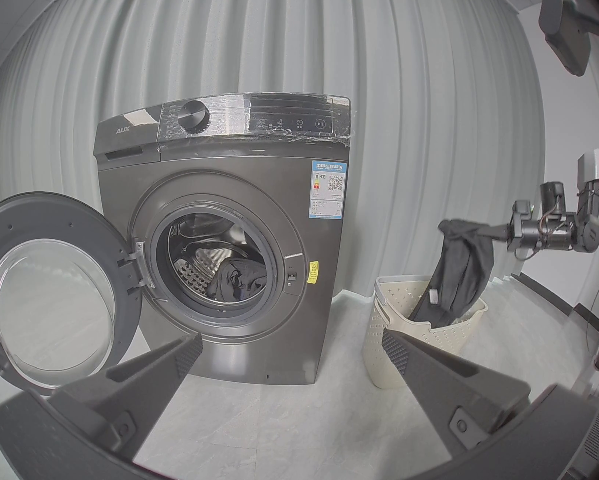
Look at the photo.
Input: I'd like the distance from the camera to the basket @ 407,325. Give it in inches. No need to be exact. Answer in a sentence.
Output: The range from the camera to the basket @ 407,325 is 18 inches.
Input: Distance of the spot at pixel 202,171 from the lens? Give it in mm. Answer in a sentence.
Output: The distance between the lens and the spot at pixel 202,171 is 335 millimeters.
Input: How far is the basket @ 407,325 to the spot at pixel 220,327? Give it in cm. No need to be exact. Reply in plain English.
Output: Straight-line distance, the basket @ 407,325 to the spot at pixel 220,327: 51 centimeters.
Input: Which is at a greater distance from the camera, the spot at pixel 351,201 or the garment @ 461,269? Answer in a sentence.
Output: Between the spot at pixel 351,201 and the garment @ 461,269, the one lying at greater depth is the spot at pixel 351,201.
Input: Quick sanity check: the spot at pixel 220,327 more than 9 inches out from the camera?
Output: yes
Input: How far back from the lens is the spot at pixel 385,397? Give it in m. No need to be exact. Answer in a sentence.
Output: The spot at pixel 385,397 lies at roughly 0.53 meters from the camera.
